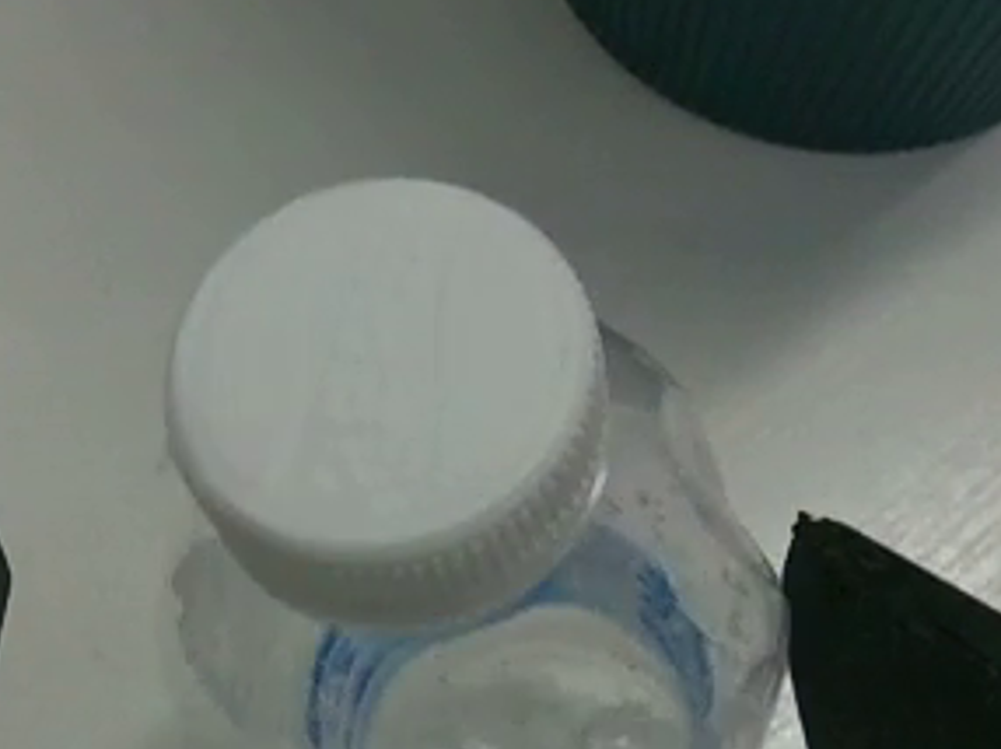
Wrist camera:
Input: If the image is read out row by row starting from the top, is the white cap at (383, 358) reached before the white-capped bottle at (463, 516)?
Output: yes
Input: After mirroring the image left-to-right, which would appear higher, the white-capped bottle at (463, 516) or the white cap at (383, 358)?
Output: the white cap
